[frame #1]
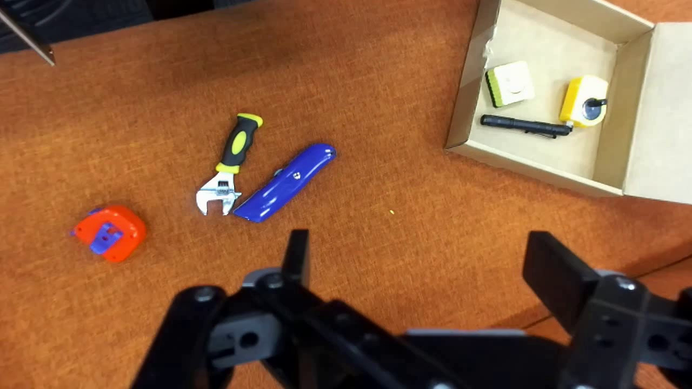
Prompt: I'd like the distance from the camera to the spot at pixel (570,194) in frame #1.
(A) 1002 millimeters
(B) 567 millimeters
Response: B

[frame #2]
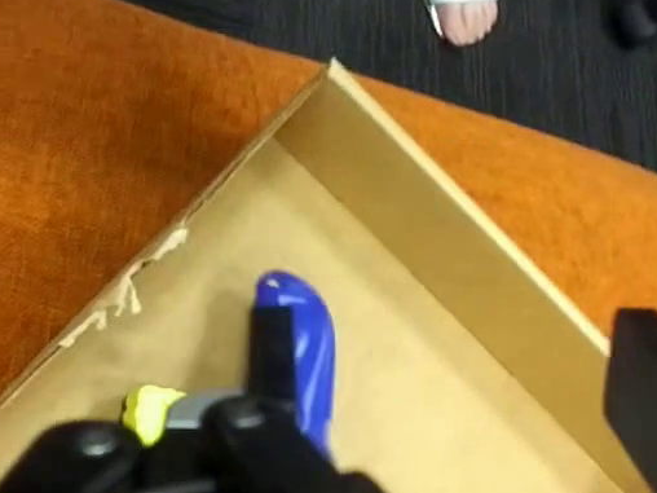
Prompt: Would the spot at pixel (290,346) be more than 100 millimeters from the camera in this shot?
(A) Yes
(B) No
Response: A

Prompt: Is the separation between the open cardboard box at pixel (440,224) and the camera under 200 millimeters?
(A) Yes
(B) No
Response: B

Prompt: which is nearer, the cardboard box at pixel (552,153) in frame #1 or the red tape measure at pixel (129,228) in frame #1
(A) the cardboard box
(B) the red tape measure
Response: B

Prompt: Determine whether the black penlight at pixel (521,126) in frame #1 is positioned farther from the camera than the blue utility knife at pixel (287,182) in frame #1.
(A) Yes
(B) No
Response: A

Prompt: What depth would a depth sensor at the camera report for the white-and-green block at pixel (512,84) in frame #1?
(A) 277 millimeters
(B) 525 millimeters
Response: B

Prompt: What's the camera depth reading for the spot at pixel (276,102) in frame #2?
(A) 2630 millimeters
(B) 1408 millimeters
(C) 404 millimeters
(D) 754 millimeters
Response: C

